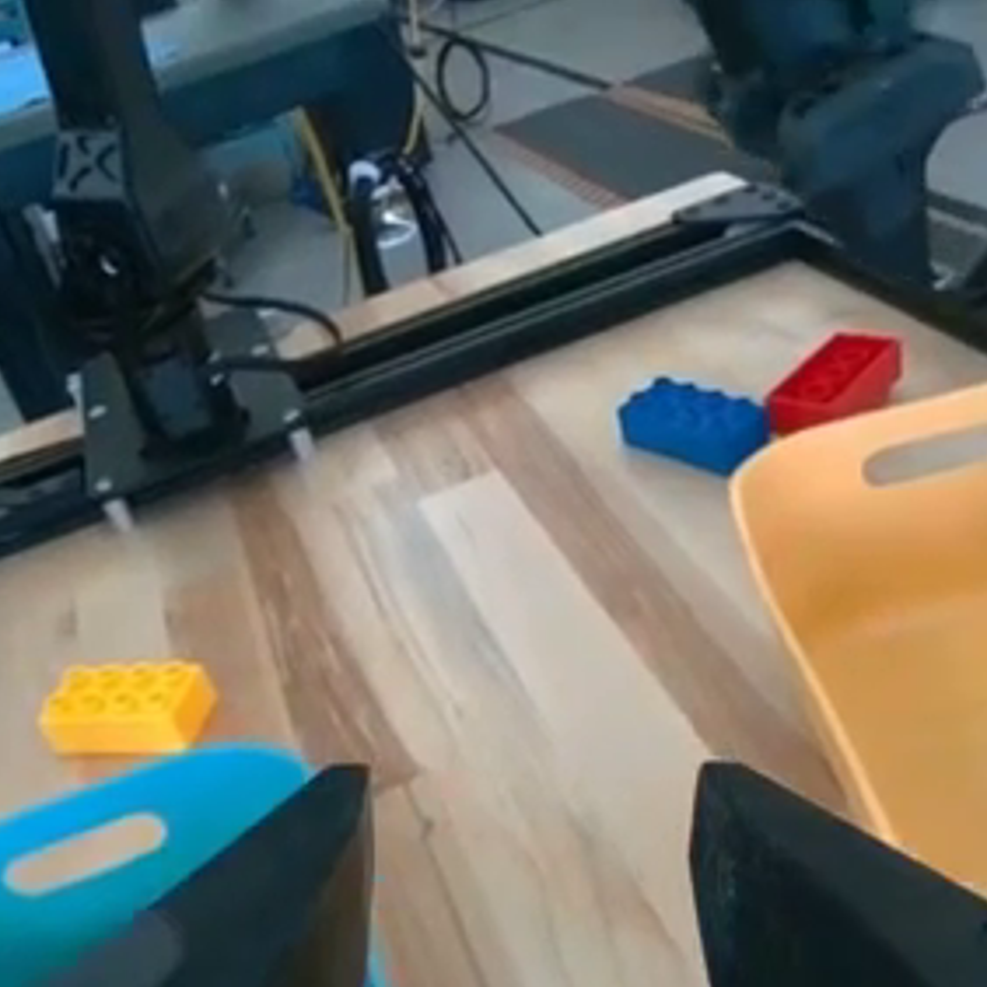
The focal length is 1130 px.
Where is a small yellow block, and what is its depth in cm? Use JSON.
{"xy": [127, 708], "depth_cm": 44.6}
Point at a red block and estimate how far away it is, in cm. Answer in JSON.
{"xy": [845, 376], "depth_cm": 50.6}
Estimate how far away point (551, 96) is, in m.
4.295
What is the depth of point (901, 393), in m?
0.521
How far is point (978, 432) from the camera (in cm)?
36.2
